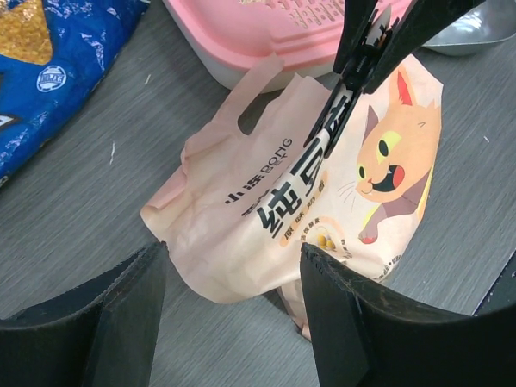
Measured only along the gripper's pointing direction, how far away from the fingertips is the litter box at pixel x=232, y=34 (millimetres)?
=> About 202 millimetres
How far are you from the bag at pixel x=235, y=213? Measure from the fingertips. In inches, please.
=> About 2.4 inches
